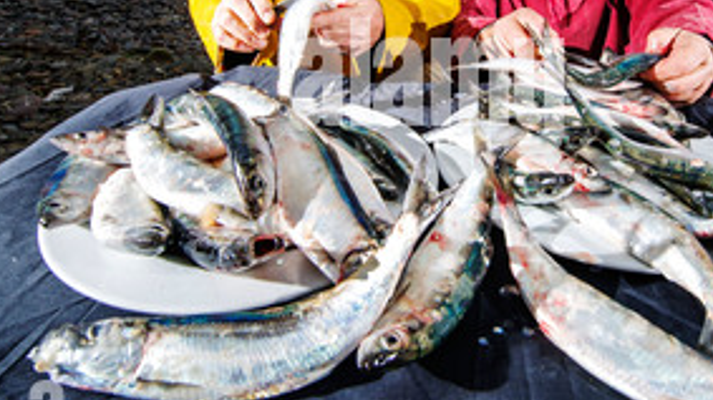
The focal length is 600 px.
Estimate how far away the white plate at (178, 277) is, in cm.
44.8
